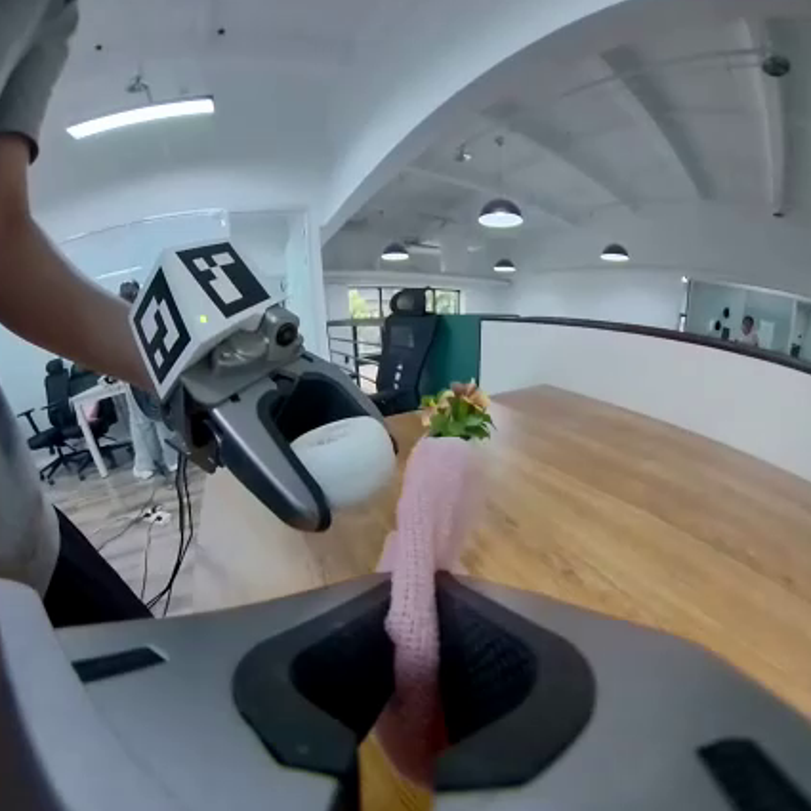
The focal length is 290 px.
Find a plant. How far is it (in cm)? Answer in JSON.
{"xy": [457, 411], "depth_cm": 38.5}
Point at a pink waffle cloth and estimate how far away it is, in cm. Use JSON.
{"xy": [411, 563], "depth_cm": 9.3}
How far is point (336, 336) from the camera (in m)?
3.721
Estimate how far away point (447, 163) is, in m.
3.335
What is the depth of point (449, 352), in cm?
148.8
